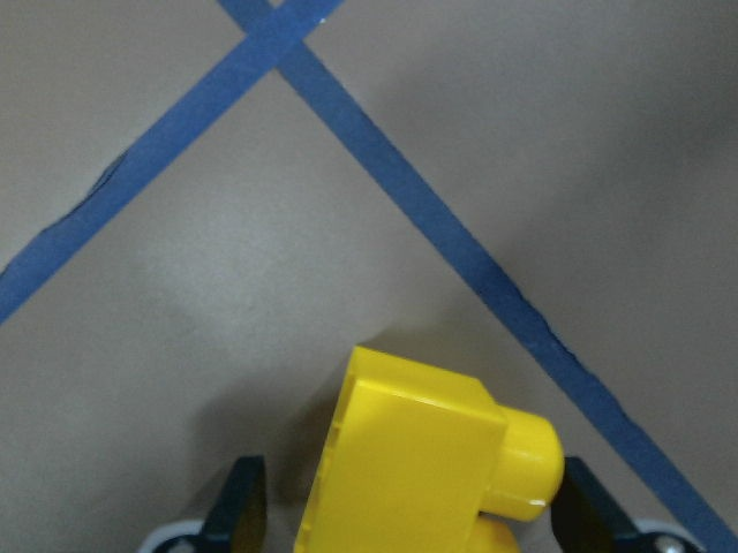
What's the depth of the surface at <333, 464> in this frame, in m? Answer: 0.121
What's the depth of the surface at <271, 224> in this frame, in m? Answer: 0.147
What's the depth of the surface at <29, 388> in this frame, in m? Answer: 0.149
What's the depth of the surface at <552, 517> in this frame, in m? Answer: 0.146
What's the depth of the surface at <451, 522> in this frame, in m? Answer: 0.123
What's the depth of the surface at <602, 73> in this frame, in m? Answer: 0.145
